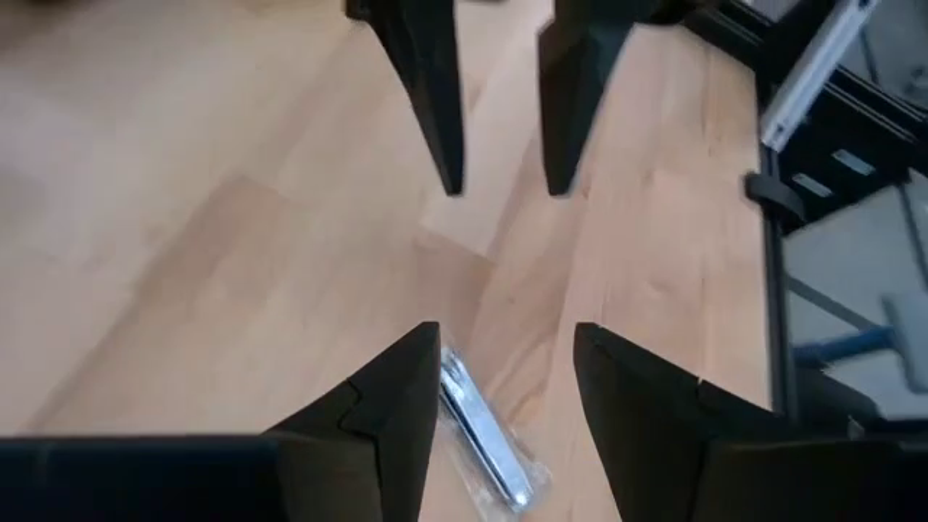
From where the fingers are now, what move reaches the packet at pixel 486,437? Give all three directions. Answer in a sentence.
Measured from the fingertips in the gripper frame, the packet at pixel 486,437 lies 0.1 inches left, 3.5 inches down and 2.9 inches forward.
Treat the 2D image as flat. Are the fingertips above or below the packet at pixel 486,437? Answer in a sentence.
In the 2D image, the fingertips are above the packet at pixel 486,437.
